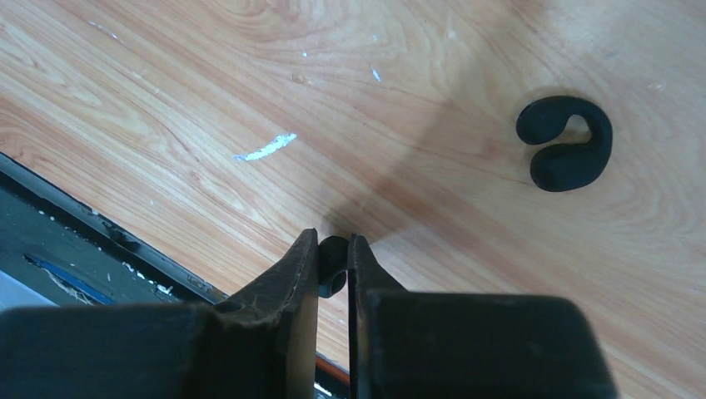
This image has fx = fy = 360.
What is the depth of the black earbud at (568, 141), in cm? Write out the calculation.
True size ≈ 2.6 cm
Opposite edges: (553, 96), (583, 186)
Apparent size = √((583 - 553)² + (186 - 96)²) = 95 px
Depth = focal length · true size / apparent size = 360 · 2.6 / 95 = 9.9 cm
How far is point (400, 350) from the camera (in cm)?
3.1
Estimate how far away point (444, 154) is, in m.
0.120
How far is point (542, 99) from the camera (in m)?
0.097
